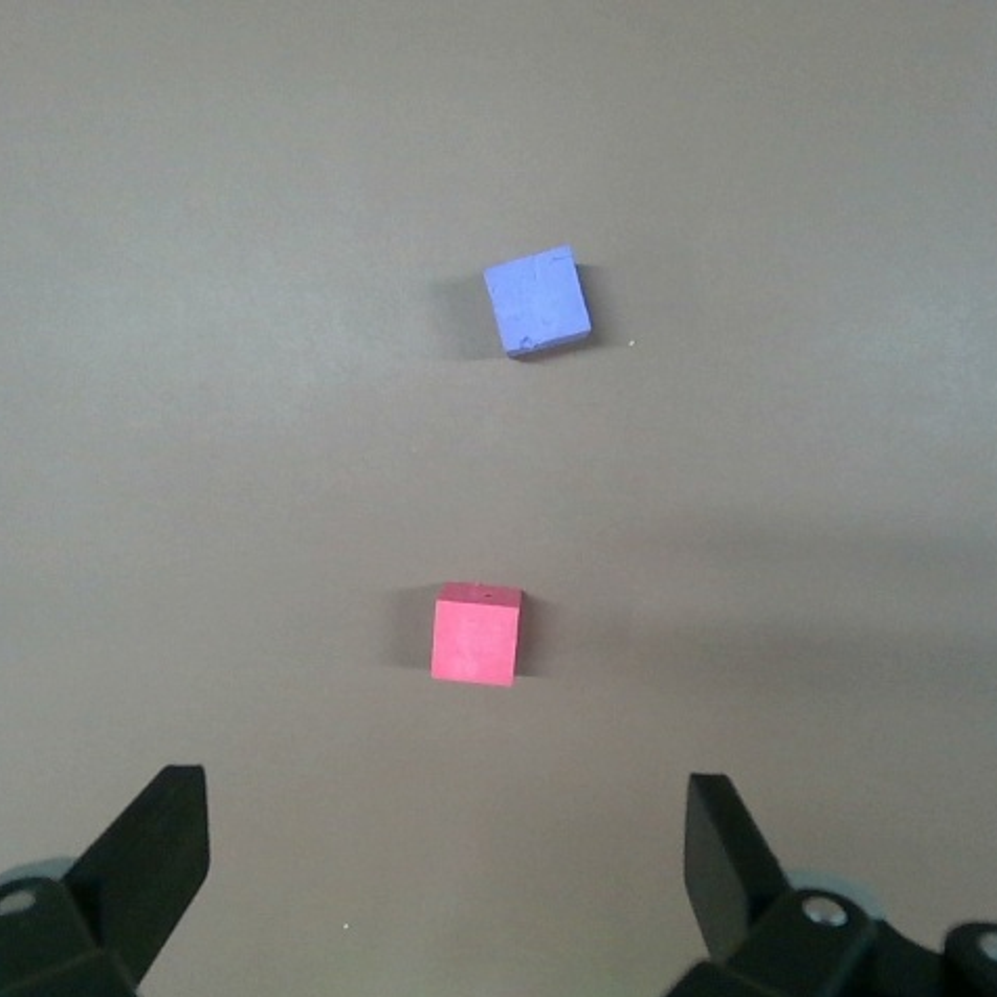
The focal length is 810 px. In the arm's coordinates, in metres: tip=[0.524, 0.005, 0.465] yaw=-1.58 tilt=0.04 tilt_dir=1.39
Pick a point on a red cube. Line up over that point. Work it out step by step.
Red cube: pixel (476, 635)
Spot straight below the gripper: (512, 543)
Error right in the image ≈ -0.025 m
Error up in the image ≈ -0.060 m
Image right, in the arm's axes = (cos(yaw), sin(yaw)) = (cos(-1.58), sin(-1.58)) = (-0.009, -1.000)
Image up, in the arm's axes = (-sin(yaw), cos(yaw)) = (1.000, -0.009)
Move = error right · image right + error up · image up = -0.025 · (-0.009, -1.000) + (-0.060) · (1.000, -0.009) = (-0.060, 0.026) m
Target = tip + move = (0.524, 0.005) + (-0.060, 0.026) = (0.464, 0.031) m
Distance to move = √((-0.060)² + 0.026²) = 0.065 m
Lined up to begin with (within 0.02 m)? 0.065 ≥ 0.02, so no
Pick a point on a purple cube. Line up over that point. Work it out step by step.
Purple cube: pixel (537, 302)
Spot straight below the gripper: (512, 543)
Error right in the image ≈ 0.021 m
Error up in the image ≈ 0.172 m
Image right, in the arm's axes = (cos(yaw), sin(yaw)) = (cos(-1.58), sin(-1.58)) = (-0.009, -1.000)
Image up, in the arm's axes = (-sin(yaw), cos(yaw)) = (1.000, -0.009)
Move = error right · image right + error up · image up = 0.021 · (-0.009, -1.000) + 0.172 · (1.000, -0.009) = (0.172, -0.023) m
Target = tip + move = (0.524, 0.005) + (0.172, -0.023) = (0.696, -0.018) m
Distance to move = √(0.172² + (-0.023)²) = 0.174 m
Lined up to begin with (within 0.02 m)? 0.174 ≥ 0.02, so no
